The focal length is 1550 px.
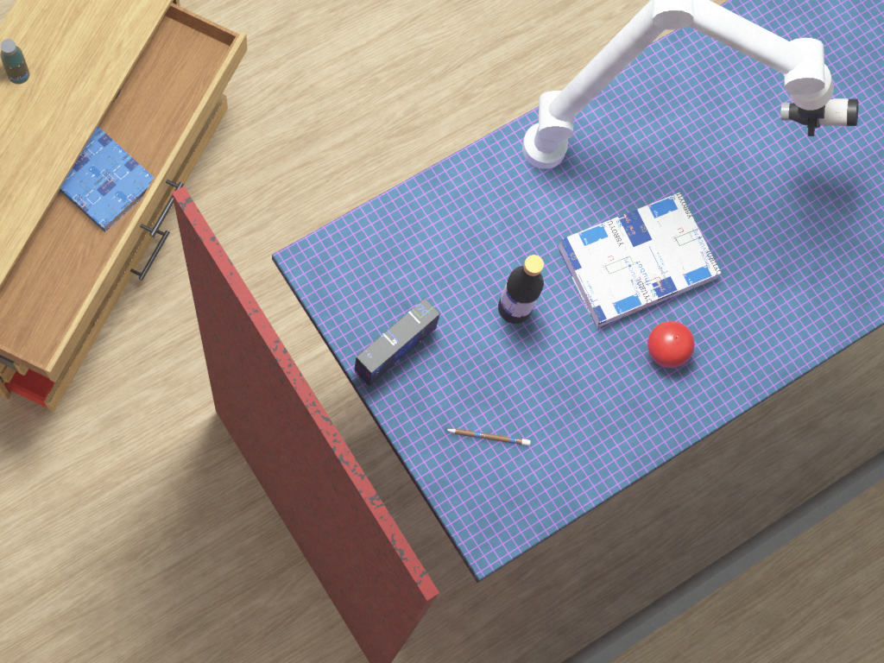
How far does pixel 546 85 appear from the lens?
3.793 m

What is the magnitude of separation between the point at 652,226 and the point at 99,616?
1.483m

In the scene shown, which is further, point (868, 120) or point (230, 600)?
point (230, 600)

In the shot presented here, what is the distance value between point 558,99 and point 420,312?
1.400 ft

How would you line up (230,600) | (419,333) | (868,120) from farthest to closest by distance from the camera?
(230,600) > (868,120) > (419,333)

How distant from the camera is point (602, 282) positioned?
2712 mm

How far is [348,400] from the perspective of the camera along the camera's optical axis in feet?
11.537

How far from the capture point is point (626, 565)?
346.5 centimetres

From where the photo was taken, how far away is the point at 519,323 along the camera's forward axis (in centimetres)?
271.1

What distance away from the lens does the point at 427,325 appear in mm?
2607

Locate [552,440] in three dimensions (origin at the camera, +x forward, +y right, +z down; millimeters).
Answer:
(2656, 189, 187)

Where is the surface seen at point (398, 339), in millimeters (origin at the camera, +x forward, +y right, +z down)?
(2593, -73, 14)

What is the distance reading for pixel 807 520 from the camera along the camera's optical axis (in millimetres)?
2474

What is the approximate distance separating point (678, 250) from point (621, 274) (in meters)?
0.113

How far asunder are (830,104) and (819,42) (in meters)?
0.260

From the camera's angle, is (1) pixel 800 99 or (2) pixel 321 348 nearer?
(1) pixel 800 99

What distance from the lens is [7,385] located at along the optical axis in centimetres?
340.1
